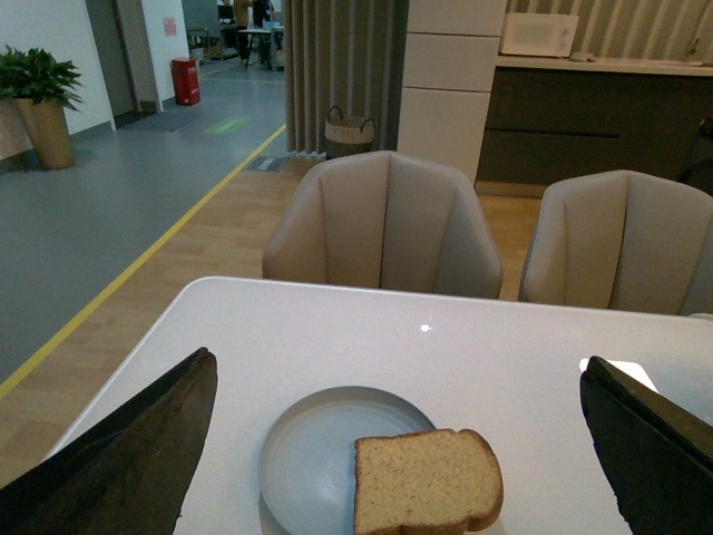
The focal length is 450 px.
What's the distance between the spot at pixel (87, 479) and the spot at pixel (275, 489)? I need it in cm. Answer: 43.2
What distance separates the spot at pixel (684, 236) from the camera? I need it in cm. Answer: 86.8
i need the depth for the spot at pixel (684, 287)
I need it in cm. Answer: 89.3
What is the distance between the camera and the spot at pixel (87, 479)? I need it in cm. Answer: 6.2
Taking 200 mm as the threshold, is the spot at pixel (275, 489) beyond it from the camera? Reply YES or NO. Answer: YES.
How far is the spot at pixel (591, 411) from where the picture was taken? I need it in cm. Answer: 9.7
